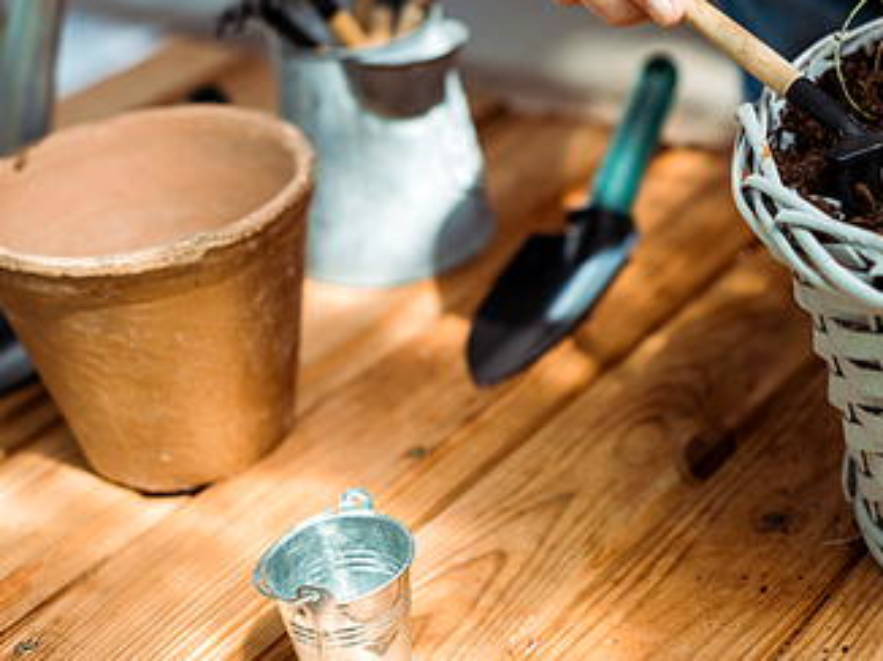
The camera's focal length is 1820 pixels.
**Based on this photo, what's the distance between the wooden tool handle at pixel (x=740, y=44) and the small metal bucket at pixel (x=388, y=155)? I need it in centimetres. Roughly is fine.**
My estimate is 33 cm.

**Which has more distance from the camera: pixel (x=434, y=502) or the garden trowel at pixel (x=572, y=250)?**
The garden trowel at pixel (x=572, y=250).

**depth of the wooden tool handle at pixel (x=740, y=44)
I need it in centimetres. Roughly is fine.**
Looks like 88 cm.

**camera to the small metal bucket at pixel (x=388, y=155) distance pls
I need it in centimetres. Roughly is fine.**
Estimated at 113 cm.

